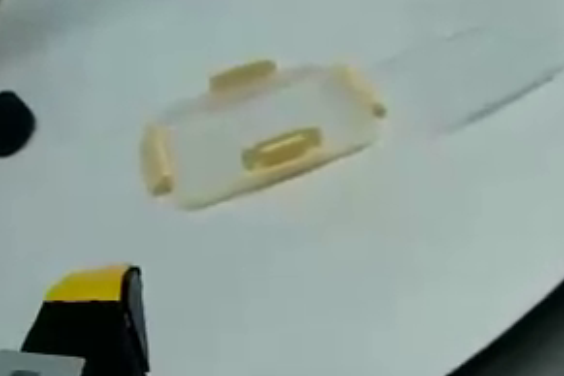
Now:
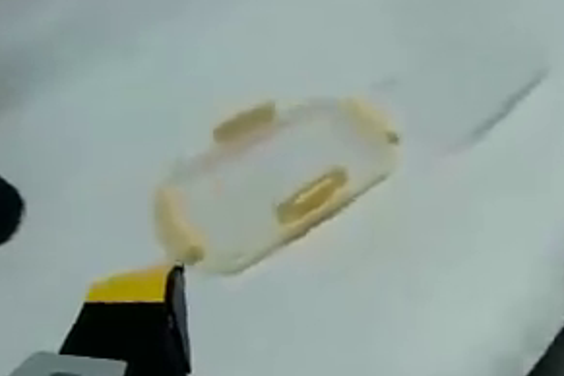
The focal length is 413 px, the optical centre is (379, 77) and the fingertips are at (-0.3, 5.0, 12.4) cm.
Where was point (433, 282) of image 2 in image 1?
[389, 251]
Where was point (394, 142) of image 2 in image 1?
[379, 115]
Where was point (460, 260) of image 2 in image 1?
[424, 235]
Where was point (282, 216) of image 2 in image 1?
[248, 161]
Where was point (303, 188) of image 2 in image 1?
[272, 139]
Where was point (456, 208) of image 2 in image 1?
[431, 185]
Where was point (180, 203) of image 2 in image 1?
[165, 139]
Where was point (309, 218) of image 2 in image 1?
[279, 169]
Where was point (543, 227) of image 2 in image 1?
[527, 221]
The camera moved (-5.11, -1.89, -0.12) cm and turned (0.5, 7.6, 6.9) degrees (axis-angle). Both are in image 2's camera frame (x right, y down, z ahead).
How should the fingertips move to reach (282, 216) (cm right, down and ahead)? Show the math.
In image 1: (248, 161)
Lens distortion: small
Corrected for the turn = (248, 161) rotated by (-0.5, -7.6, -6.9) degrees = (197, 189)
Disparity in x = 197 - 282 = -85 px
Pixels from centre = 197 - 379 = -182 px
Depth = (focal length · move right - pixels from centre · move ahead) / disparity = (413 · (-5.11) - (-182) · (-0.12)) / (-85) = (-2110.43 - 21.84) / (-85) = -2132.27 / (-85) = 25.1 cm
Right of the camera ≈ -6.3 cm
Down from the camera ≈ 9.0 cm
From the fingertips = (right, down, depth) - fingertips = (-6.3, 9.0, 25.1) - (-0.3, 5.0, 12.4) = (-6.0, 4.0, 12.7) cm
Would closing now pinch that exact spot? no
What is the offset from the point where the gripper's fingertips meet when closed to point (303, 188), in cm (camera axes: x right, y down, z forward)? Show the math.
In image 1: (272, 139)
Lens distortion: small
Corrected for the turn = (272, 139) rotated by (-0.5, -7.6, -6.9) degrees = (220, 162)
Disparity in x = 220 - 303 = -83 px
Pixels from centre = 220 - 379 = -159 px
Depth = (focal length · move right - pixels from centre · move ahead) / disparity = (413 · (-5.11) - (-159) · (-0.12)) / (-83) = (-2110.43 - 19.08) / (-83) = -2129.51 / (-83) = 25.7 cm
Right of the camera ≈ -4.9 cm
Down from the camera ≈ 7.2 cm
From the fingertips = (right, down, depth) - fingertips = (-4.9, 7.2, 25.7) - (-0.3, 5.0, 12.4) = (-4.6, 2.2, 13.3) cm
Would closing now pinch that exact spot? no
